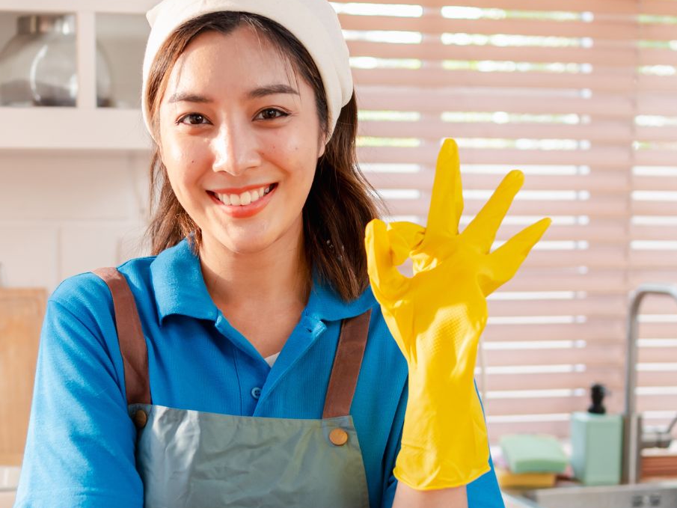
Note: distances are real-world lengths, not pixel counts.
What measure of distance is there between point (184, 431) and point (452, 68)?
1.50m

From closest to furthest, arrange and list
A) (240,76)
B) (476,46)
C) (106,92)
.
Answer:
(240,76) < (106,92) < (476,46)

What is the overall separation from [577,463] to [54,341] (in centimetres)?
156

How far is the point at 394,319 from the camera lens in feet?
3.94

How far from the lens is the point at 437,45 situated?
251 cm

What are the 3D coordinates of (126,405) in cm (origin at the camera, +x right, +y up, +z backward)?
(-23, -17, -124)

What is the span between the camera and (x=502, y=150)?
2567 mm

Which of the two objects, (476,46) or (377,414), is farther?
(476,46)

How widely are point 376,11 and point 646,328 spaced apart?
0.95m

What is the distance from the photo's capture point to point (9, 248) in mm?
2233

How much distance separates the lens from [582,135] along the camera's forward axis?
260cm

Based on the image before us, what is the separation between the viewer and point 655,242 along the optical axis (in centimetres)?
272

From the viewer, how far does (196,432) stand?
123cm

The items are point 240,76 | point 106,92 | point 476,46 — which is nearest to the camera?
point 240,76

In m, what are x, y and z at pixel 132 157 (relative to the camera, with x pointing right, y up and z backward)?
(-0.41, 0.19, -2.27)

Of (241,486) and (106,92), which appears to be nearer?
(241,486)

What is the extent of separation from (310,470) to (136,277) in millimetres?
309

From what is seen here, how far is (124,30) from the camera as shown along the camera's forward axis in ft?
6.56

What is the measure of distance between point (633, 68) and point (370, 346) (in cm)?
157

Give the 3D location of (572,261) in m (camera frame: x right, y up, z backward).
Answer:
(0.52, -0.02, -2.61)

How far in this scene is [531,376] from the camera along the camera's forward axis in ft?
8.52

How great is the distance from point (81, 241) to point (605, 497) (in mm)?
1222
